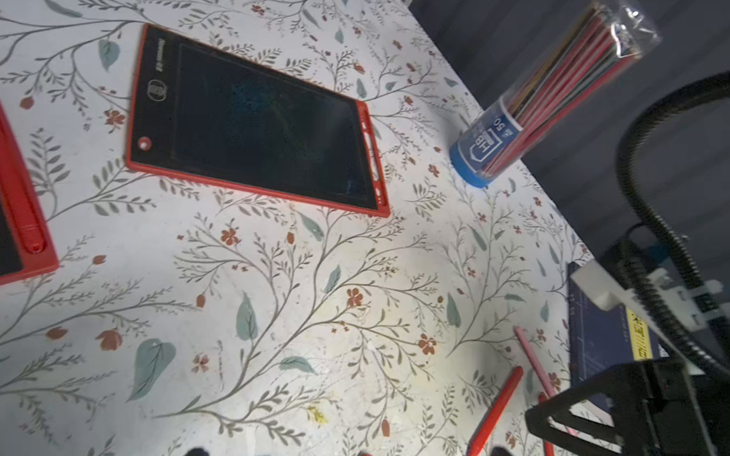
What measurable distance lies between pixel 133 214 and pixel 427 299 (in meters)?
0.241

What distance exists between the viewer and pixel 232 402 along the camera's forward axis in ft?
0.663

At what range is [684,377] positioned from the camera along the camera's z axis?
0.666 ft

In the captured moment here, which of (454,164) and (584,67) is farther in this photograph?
(454,164)

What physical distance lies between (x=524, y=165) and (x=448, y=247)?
26.6cm

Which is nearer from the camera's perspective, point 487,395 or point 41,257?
point 41,257

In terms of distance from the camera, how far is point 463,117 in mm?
542

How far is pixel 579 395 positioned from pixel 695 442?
0.185ft

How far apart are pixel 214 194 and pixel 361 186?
138mm

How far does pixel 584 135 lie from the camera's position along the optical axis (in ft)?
1.871

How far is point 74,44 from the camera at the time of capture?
26.5 cm

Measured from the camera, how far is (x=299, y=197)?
303 mm

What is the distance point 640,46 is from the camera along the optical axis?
0.337m

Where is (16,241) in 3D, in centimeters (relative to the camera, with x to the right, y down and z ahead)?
(-19.0, 0.7, 18.4)

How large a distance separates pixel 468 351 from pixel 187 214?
258 millimetres

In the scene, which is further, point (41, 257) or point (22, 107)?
point (22, 107)

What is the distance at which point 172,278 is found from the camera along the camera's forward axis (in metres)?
0.219

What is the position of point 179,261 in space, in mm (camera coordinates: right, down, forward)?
(-122, 21, 227)

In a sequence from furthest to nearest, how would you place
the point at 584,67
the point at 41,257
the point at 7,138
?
the point at 584,67 > the point at 7,138 > the point at 41,257

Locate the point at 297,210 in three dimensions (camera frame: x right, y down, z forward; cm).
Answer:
(-5.7, -1.2, 29.9)

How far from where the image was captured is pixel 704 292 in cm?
22.9

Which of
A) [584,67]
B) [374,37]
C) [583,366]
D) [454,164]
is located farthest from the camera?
[374,37]

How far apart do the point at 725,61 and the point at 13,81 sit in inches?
27.23
